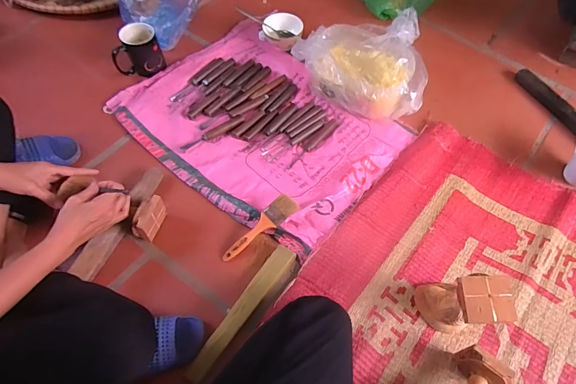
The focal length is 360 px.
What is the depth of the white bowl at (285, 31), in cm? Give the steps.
Edge pixels: (261, 31), (303, 31)
Physical size across the line of sight ≈ 11.5 cm
Size in the image = 303 − 261 = 42 px
Distance from the camera = focal length × physical size ÷ size in the image = 360 × 11.5 ÷ 42 = 98.6 cm
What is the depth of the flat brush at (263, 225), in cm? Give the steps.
Edge pixels: (222, 259), (292, 199)
Physical size across the line of sight ≈ 18.8 cm
Size in the image = √((292 − 222)² + (259 − 199)²) = 92 px
Distance from the camera = focal length × physical size ÷ size in the image = 360 × 18.8 ÷ 92 = 73.6 cm
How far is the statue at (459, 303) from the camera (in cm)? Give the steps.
Edge pixels: (415, 307), (514, 291)
Physical size across the line of sight ≈ 17.3 cm
Size in the image = √((514 − 415)² + (307 − 291)²) = 100 px
Distance from the camera = focal length × physical size ÷ size in the image = 360 × 17.3 ÷ 100 = 62.3 cm
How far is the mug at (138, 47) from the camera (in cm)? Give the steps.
Edge pixels: (141, 22), (141, 77)
Physical size across the line of sight ≈ 13.5 cm
Size in the image = 77 − 22 = 55 px
Distance from the camera = focal length × physical size ÷ size in the image = 360 × 13.5 ÷ 55 = 88.4 cm
